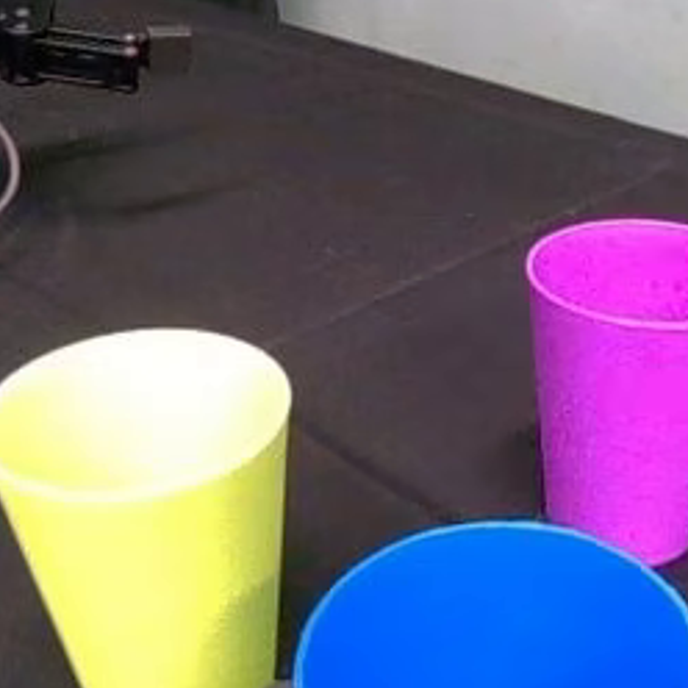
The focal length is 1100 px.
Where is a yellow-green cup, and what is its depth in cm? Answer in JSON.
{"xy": [131, 450], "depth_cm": 25.6}
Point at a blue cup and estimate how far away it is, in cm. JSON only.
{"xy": [503, 675], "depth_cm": 19.0}
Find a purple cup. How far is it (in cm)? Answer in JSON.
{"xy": [636, 464], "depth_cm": 28.0}
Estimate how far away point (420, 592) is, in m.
0.182
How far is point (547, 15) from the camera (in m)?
1.003
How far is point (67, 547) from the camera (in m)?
0.207
